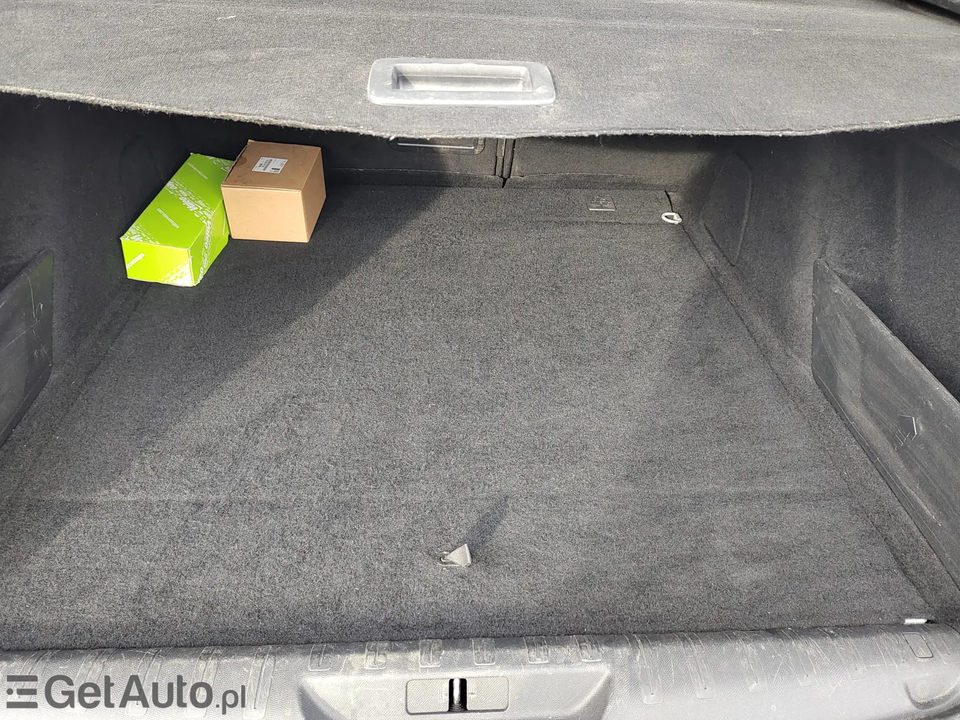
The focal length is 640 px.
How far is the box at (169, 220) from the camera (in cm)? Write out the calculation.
Edge pixels: (232, 161), (134, 279)
Actual size ~ 30.7 cm
Size in the image = sqrt((232 - 134)**2 + (279 - 161)**2) = 153 px
Depth = focal length * actual size / size in the image = 640 * 30.7 / 153 = 128.4 cm
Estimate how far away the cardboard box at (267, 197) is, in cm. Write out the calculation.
Edge pixels: (221, 190), (325, 190)
Actual size ~ 21.9 cm
Size in the image = 325 - 221 = 104 px
Depth = focal length * actual size / size in the image = 640 * 21.9 / 104 = 134.8 cm
